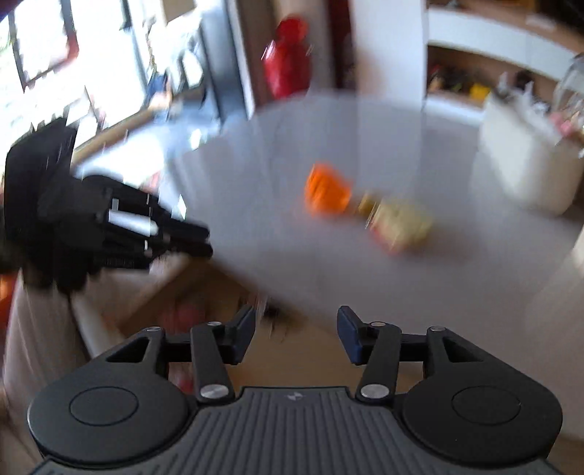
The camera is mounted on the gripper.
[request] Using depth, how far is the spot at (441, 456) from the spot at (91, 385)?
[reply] approx. 7.8 centimetres
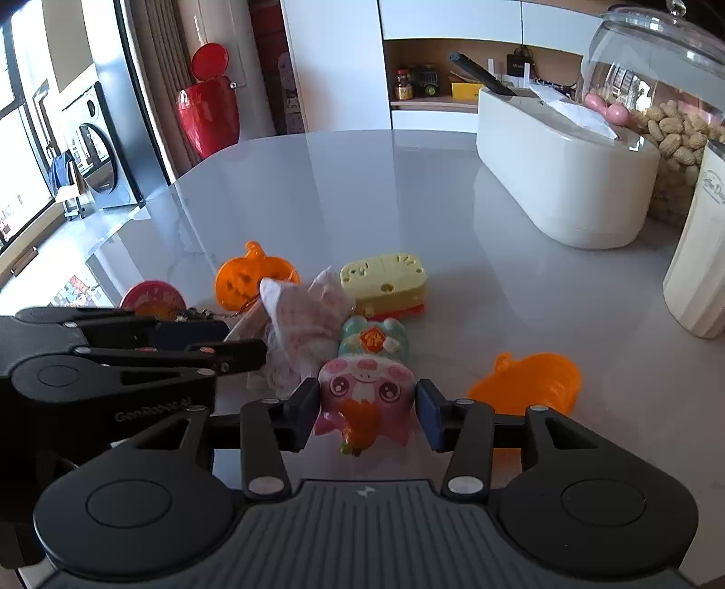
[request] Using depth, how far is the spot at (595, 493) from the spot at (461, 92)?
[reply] approx. 154.7 centimetres
